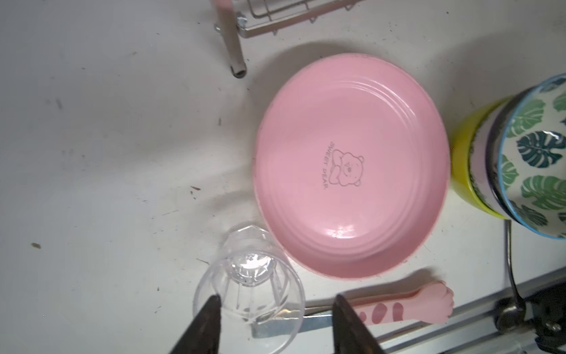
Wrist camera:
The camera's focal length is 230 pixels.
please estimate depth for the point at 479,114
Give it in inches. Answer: 8.9
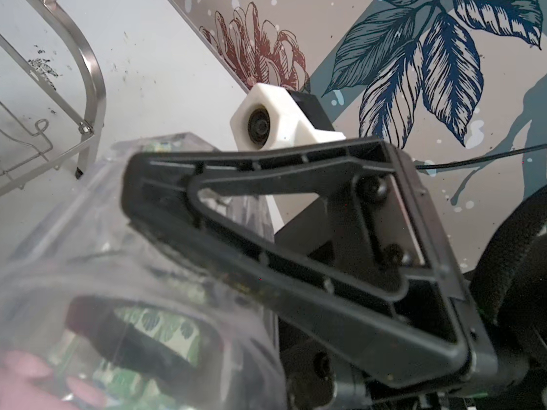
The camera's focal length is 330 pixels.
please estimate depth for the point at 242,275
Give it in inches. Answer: 2.8
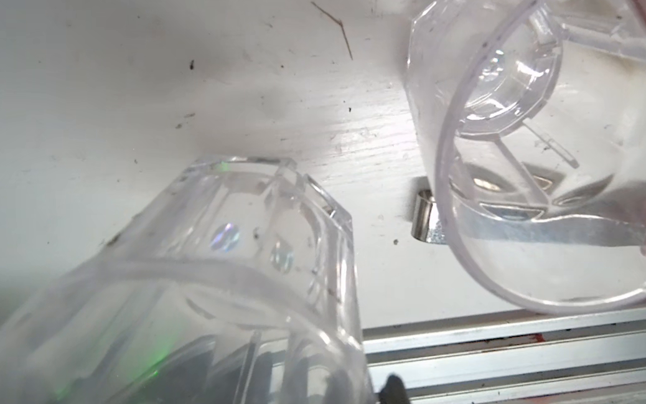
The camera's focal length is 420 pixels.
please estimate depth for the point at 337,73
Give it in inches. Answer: 6.5
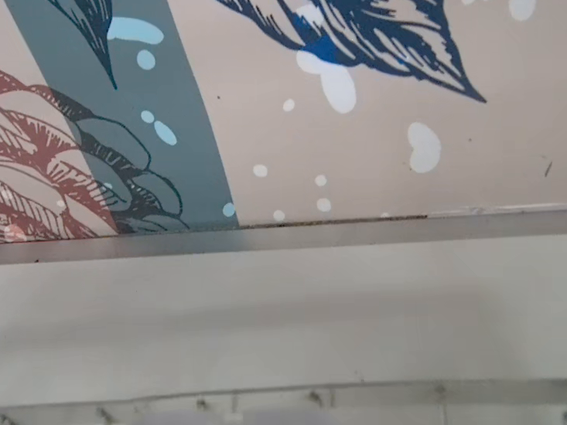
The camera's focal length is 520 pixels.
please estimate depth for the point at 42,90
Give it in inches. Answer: 11.6
